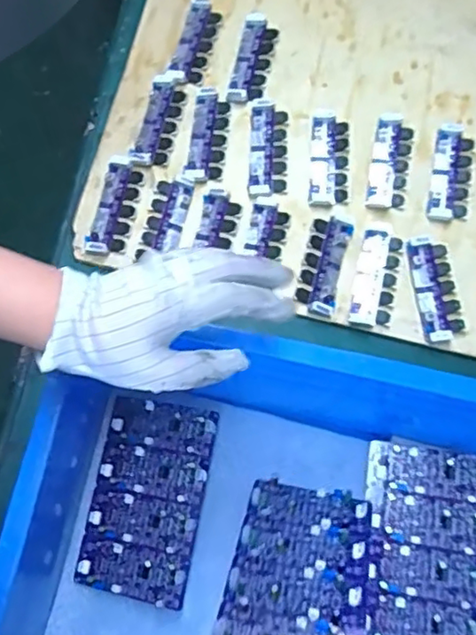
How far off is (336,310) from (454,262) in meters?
0.152

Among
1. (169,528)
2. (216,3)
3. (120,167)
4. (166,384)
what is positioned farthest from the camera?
(216,3)

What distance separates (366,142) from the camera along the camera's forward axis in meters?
0.786

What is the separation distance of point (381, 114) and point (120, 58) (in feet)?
1.141

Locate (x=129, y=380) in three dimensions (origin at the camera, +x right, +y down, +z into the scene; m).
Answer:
(-0.068, 0.039, 0.374)

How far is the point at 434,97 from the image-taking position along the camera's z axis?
0.819 m

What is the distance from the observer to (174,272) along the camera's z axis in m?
0.382

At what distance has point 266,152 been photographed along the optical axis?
0.770 metres

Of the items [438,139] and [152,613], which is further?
[438,139]

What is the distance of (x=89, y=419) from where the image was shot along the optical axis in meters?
0.621

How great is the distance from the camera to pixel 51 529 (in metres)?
0.588

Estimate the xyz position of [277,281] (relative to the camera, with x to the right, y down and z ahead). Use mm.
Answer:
(25, -24, 414)

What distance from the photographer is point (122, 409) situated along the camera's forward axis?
0.635 m

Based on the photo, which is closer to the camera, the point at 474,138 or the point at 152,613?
the point at 152,613

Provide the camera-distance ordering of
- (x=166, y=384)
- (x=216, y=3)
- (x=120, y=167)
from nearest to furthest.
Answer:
(x=166, y=384), (x=120, y=167), (x=216, y=3)

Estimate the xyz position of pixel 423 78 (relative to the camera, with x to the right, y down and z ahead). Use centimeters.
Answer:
(23.4, -30.6, 82.9)

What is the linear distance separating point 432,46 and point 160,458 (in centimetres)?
63.9

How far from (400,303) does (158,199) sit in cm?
30.7

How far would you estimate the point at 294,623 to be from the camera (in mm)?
482

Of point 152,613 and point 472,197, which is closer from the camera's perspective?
point 152,613

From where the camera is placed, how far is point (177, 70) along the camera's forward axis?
0.795m

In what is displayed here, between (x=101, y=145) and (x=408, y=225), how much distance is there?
384 mm

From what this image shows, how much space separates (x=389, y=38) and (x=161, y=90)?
12.14 inches
